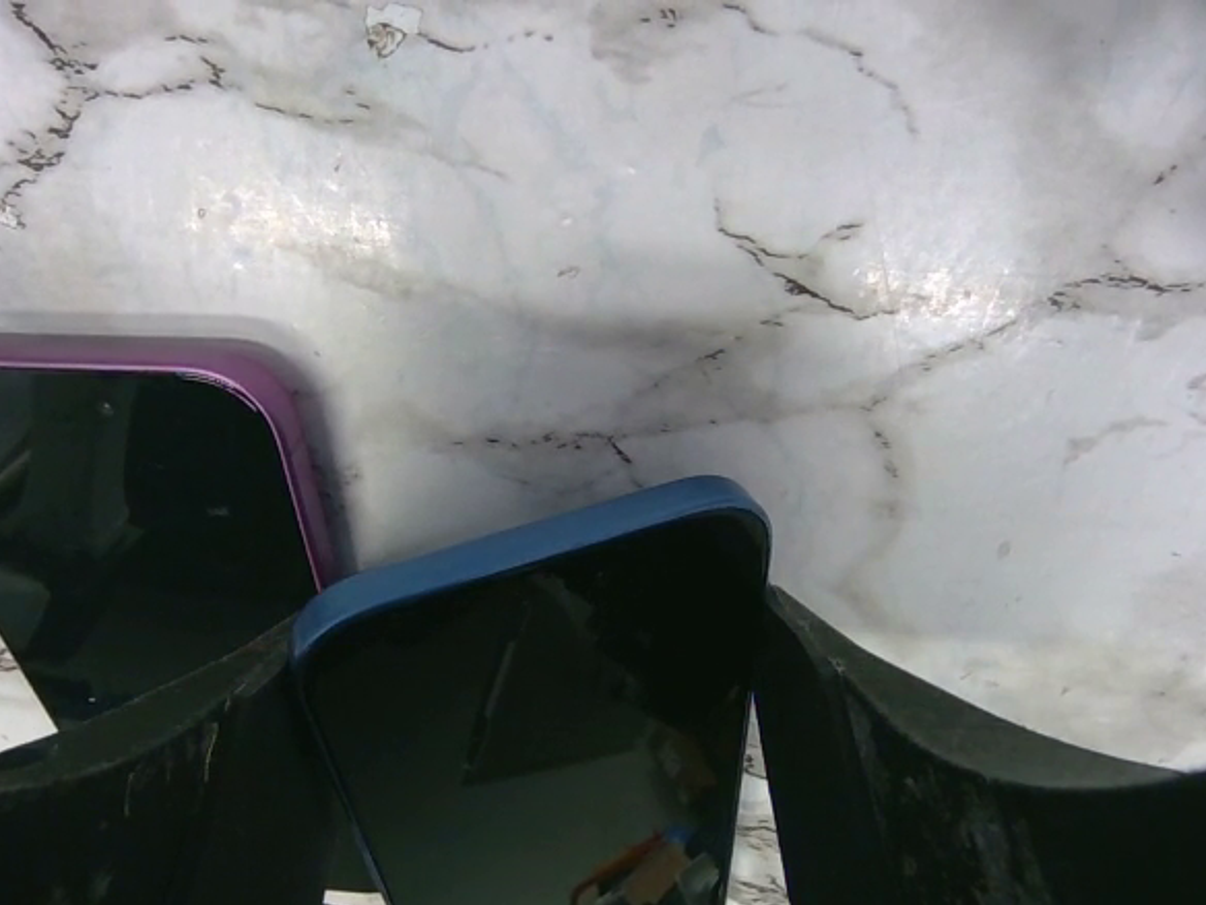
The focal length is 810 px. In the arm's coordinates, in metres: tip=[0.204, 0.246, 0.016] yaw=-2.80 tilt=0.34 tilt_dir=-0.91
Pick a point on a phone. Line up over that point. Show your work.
Phone: pixel (525, 697)
Spot straight below the gripper: (558, 607)
Error right in the picture ≈ -0.002 m
Error up in the picture ≈ 0.002 m
Picture right, in the arm's axes = (cos(yaw), sin(yaw)) = (cos(-2.80), sin(-2.80)) = (-0.942, -0.335)
Picture up, in the arm's axes = (-sin(yaw), cos(yaw)) = (0.335, -0.942)
Move = error right × picture right + error up × picture up = -0.002 × (-0.942, -0.335) + 0.002 × (0.335, -0.942) = (0.003, -0.001) m
New position = tip + move = (0.204, 0.246) + (0.003, -0.001) = (0.207, 0.245) m
Distance to move = √(0.003² + (-0.001)²) = 0.003 m
Lined up before the move (within 0.02 m)? 0.003 < 0.02, so yes
